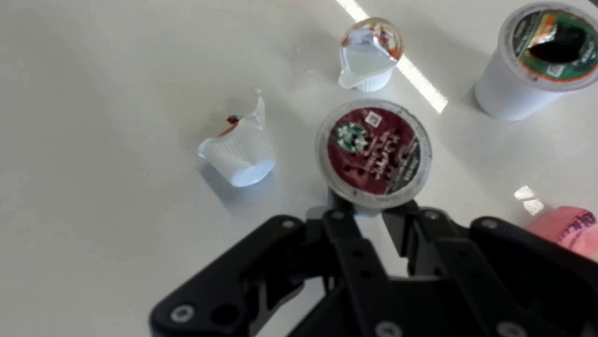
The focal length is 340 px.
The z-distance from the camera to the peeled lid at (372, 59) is 18.0 centimetres.
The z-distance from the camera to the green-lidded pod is 17.0 centimetres.
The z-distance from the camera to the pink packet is 16.8 centimetres.
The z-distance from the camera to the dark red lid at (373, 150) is 14.1 centimetres.
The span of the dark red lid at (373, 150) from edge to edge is 4.7 centimetres.
